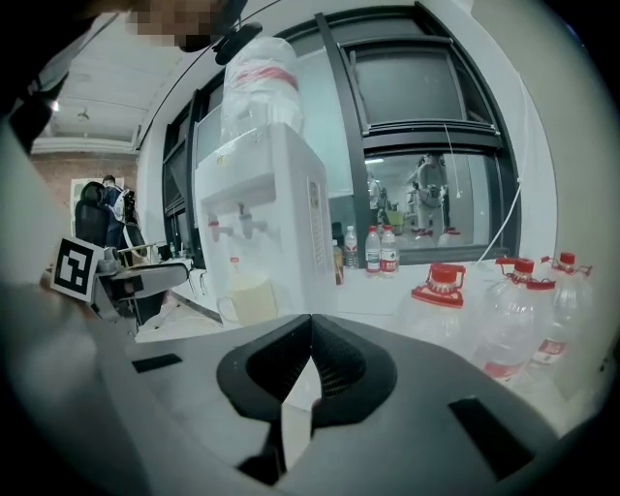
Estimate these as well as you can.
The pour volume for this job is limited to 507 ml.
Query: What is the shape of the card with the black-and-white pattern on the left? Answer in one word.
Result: Square
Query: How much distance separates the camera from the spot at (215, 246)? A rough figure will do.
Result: about 35 cm
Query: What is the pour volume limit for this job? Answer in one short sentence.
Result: The pour volume limit is 507 ml.
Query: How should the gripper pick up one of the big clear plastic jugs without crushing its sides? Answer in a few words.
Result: Lift it gently by the handle.
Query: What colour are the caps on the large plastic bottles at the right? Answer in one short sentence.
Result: The caps are red.
